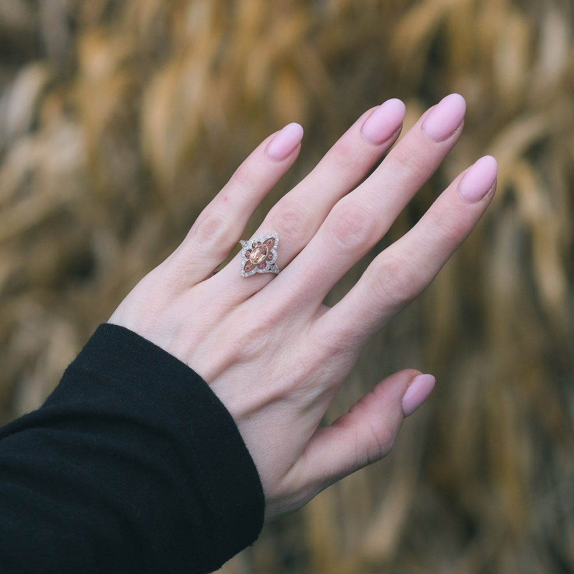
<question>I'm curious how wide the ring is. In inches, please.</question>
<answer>0.7 in</answer>
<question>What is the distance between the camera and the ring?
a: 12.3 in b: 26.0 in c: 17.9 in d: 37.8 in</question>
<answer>a</answer>
